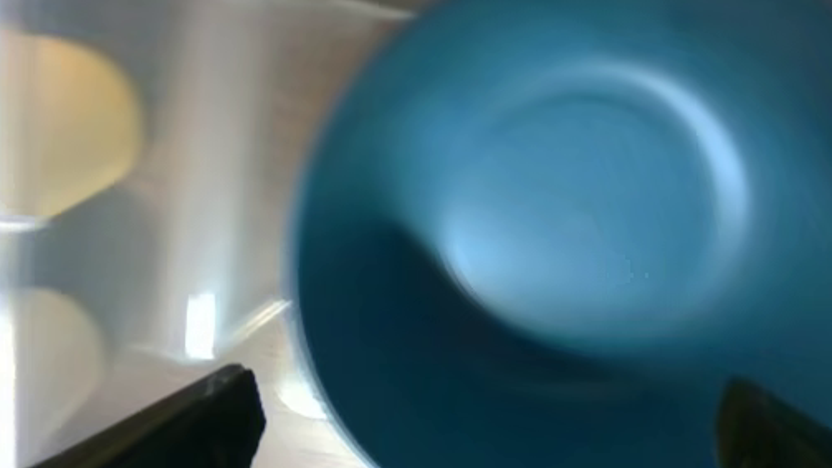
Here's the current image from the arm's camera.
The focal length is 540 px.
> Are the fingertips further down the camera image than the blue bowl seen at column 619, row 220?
yes
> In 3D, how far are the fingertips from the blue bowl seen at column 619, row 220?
0.118 m
